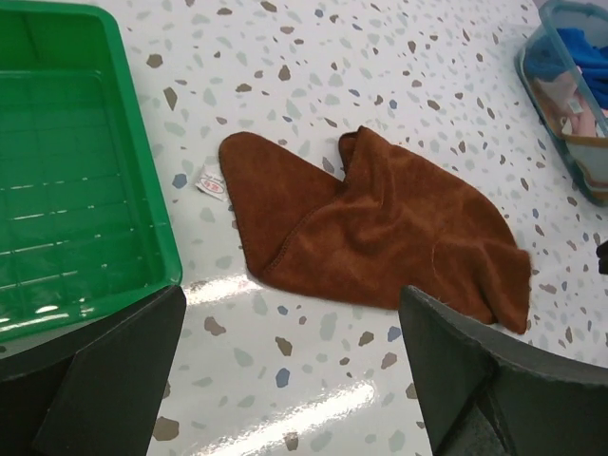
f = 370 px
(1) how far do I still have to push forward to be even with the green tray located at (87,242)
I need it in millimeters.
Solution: Approximately 106 mm
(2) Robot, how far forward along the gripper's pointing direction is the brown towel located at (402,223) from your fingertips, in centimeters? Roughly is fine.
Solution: Approximately 19 cm
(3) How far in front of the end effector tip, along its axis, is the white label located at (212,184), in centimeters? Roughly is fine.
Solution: Approximately 18 cm
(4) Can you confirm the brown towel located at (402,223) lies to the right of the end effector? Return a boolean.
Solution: True
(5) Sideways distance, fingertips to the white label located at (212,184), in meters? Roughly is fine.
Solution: 0.08 m to the left
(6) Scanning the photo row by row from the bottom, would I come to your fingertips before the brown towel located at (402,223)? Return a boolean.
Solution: True
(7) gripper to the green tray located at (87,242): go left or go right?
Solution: Left
